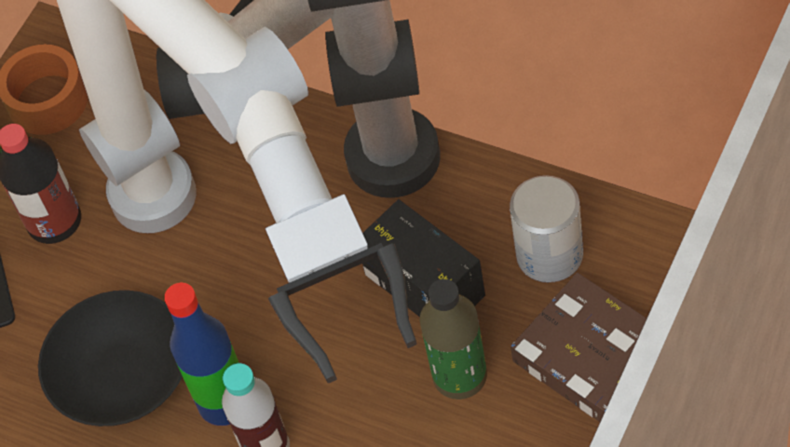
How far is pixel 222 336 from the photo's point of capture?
2030 millimetres

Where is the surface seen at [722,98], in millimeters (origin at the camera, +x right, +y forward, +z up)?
(541, 3279, 207)

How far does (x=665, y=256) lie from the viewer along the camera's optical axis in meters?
2.187

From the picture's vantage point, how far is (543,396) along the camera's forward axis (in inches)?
83.24

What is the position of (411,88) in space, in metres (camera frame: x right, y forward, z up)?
(0.017, 2.114, 0.144)

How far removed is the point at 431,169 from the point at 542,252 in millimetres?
199

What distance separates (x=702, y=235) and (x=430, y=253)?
1.847 feet

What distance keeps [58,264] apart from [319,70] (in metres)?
1.201

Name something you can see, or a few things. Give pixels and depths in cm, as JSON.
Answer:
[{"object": "bottle", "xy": [200, 352], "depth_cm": 201.5}, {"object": "box", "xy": [422, 257], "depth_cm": 213.2}]

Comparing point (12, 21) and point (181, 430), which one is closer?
point (181, 430)

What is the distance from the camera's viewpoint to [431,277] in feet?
6.944

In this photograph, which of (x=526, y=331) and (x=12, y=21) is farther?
(x=12, y=21)

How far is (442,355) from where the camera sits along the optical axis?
204.3cm

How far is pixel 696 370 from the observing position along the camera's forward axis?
1750mm

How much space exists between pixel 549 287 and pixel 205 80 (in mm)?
557

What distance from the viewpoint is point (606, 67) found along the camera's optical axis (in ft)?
10.959

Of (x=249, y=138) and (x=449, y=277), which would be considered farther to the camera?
(x=449, y=277)

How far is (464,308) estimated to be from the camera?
2.011m
